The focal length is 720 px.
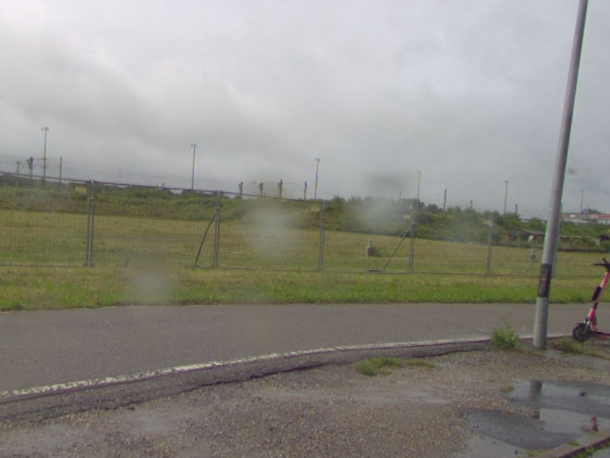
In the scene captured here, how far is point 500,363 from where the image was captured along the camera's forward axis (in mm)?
8898

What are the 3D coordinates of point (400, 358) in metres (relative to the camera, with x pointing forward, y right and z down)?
(8.29, 1.03, 1.39)

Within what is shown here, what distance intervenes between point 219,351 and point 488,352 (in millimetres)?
3889

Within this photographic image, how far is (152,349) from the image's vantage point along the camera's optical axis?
22.6 ft

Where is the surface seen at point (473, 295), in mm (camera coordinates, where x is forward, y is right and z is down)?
(15067, 3257, 1283)

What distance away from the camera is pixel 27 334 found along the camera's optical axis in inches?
268

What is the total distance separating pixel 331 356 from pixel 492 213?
17.4 m

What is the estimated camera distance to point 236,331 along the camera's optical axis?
326 inches

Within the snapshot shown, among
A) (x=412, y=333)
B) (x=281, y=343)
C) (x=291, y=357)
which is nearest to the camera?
(x=291, y=357)

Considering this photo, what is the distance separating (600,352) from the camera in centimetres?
1041

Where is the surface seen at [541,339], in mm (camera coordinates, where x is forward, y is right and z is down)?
(10743, 3199, 1490)

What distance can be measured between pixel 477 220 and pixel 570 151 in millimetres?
13489

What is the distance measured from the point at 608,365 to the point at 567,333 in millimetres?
1227

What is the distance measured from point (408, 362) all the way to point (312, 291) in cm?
445

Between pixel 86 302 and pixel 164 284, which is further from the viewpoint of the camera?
pixel 164 284

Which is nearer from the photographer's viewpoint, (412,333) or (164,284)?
(412,333)

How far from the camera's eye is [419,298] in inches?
547

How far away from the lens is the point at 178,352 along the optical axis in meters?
6.83

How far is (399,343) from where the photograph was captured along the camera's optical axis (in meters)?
9.02

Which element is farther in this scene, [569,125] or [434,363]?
[569,125]

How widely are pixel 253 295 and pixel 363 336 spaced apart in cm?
268

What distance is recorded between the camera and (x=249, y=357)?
23.2 ft

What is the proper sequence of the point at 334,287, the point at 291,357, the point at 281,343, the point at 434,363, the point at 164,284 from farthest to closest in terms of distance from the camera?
the point at 334,287
the point at 164,284
the point at 434,363
the point at 281,343
the point at 291,357
